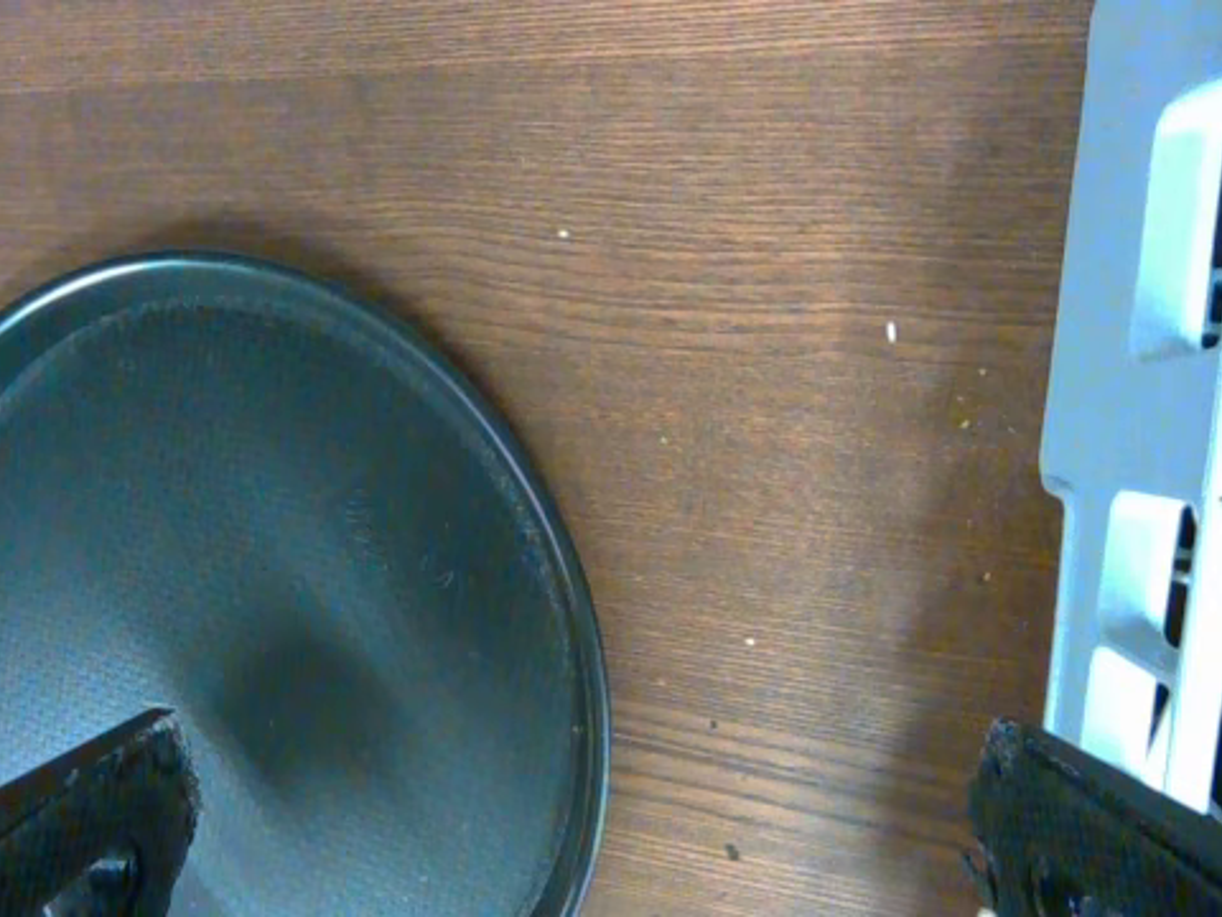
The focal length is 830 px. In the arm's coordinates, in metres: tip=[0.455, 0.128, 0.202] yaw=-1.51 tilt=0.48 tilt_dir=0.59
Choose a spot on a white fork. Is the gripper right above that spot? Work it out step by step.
White fork: pixel (1205, 678)
Going straight down, the gripper lands at: (734, 546)
Gap right in the picture: about 0.106 m
Gap up in the picture: about -0.011 m
Picture right, in the arm's axes = (cos(yaw), sin(yaw)) = (cos(-1.51), sin(-1.51)) = (0.061, -0.998)
Picture up, in the arm's axes = (-sin(yaw), cos(yaw)) = (0.998, 0.061)
Move = gap right * picture right + gap up * picture up = 0.106 * (0.061, -0.998) + (-0.011) * (0.998, 0.061) = (-0.005, -0.106) m
New position = tip + move = (0.455, 0.128) + (-0.005, -0.106) = (0.450, 0.022) m
Distance to move = sqrt((-0.005)^2 + (-0.106)^2) = 0.106 m
Lined up (within 0.02 m)? 0.106 >= 0.02, so no
